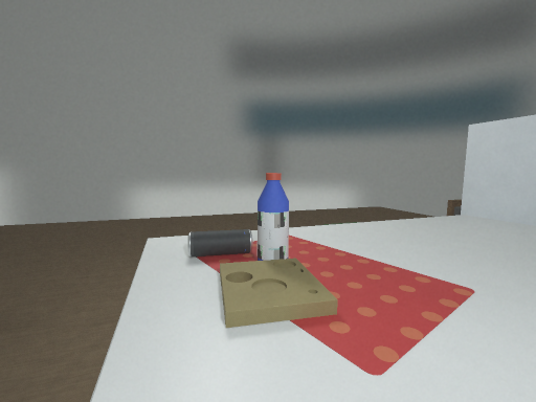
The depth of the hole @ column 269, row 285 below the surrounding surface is 0.005 metres.
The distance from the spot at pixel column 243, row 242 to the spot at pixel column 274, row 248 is 0.093 metres.
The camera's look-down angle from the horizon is 7°.
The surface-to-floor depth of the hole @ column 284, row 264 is 0.006 metres.
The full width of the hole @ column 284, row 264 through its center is 0.041 metres.
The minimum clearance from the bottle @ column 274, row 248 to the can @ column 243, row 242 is 0.029 metres.
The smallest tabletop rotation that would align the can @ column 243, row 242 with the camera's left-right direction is 13°.
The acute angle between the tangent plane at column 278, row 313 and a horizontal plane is 90°.
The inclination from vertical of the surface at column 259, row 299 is 89°.
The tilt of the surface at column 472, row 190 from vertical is 0°.
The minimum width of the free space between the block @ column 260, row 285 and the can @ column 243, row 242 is 0.084 metres.
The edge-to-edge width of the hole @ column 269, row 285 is 0.050 metres.
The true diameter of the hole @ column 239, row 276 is 0.042 metres.
